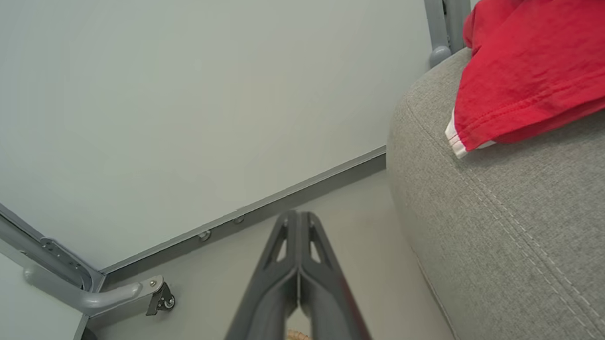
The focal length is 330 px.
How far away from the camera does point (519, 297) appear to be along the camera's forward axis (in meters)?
0.20

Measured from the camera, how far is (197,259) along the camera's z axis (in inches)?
32.37

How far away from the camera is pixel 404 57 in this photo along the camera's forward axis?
0.63m

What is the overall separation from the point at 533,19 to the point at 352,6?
402 mm

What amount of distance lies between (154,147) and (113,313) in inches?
17.87

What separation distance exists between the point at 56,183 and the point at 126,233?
0.19 m

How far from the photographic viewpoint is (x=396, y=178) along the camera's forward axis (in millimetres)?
386

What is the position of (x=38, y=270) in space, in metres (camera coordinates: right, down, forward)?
(-0.553, 0.209, 0.626)

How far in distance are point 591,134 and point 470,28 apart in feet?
0.47

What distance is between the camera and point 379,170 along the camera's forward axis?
79.9 centimetres

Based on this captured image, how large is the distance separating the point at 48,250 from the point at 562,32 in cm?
98.2

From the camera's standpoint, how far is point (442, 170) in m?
0.29

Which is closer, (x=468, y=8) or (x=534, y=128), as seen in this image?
(x=534, y=128)

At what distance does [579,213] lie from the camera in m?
0.19

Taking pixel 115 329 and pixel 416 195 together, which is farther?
pixel 115 329

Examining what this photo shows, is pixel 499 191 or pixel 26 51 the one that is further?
pixel 26 51

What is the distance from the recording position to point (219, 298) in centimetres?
69.3

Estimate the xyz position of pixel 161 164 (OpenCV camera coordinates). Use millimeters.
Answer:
(-299, -12, 676)

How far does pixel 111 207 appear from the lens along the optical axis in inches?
28.17

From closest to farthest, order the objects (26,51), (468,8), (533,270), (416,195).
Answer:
(533,270)
(416,195)
(26,51)
(468,8)

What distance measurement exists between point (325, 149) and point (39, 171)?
0.60 metres

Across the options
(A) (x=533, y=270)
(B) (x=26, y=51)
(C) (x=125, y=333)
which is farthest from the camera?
(C) (x=125, y=333)

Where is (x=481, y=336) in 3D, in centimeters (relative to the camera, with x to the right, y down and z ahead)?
(13.5, 12.5, 23.9)
